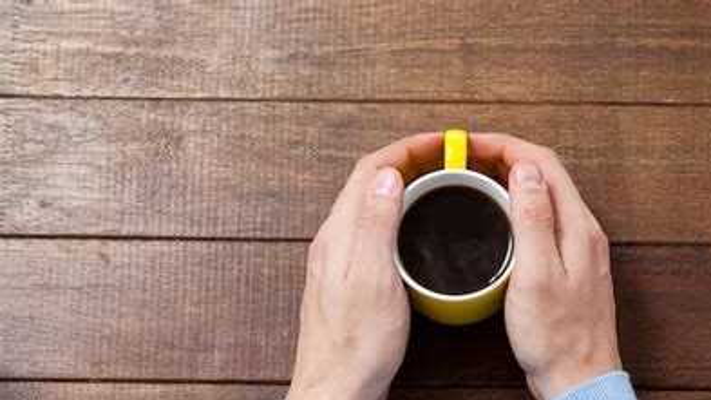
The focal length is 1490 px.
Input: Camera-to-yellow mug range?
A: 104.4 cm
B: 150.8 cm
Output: A
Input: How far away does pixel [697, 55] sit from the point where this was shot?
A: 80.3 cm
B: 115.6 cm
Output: B
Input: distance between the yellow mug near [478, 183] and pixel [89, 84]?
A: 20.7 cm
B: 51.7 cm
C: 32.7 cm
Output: C
